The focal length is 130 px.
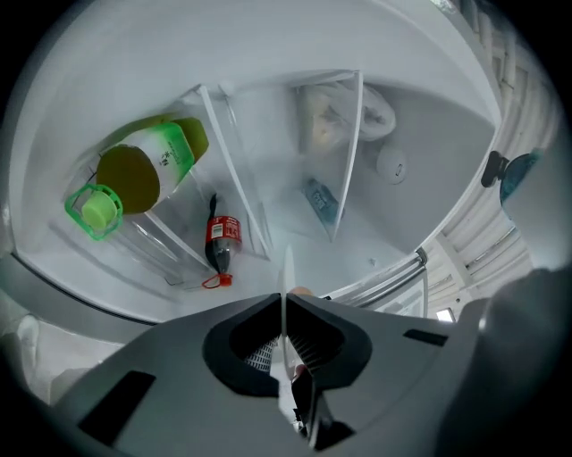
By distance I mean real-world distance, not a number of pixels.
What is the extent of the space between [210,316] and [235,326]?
0.020 metres

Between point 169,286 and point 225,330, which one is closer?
point 225,330

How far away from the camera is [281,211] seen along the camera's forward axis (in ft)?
1.716

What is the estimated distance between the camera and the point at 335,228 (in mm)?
361

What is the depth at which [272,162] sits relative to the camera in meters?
0.454

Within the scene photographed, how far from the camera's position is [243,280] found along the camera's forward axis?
38.5 centimetres

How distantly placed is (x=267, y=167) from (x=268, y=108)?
19.8 cm

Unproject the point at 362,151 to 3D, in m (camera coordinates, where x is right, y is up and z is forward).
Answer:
(0.273, 0.269, 0.389)

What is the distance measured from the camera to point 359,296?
30.3 cm

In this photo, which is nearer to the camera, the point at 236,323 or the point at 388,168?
the point at 236,323

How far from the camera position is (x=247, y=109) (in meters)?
0.305

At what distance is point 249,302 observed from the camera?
0.287ft

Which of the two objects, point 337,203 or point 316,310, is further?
point 337,203

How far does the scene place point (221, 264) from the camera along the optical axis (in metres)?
0.322

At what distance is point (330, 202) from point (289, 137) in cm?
25.5

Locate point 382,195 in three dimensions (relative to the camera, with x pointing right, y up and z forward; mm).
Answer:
(327, 111, 378)

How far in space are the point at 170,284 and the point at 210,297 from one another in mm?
130

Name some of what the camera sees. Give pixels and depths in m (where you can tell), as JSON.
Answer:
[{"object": "green-capped bottle", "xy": [144, 174]}, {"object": "small red-labelled bottle", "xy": [222, 243], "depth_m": 0.331}]
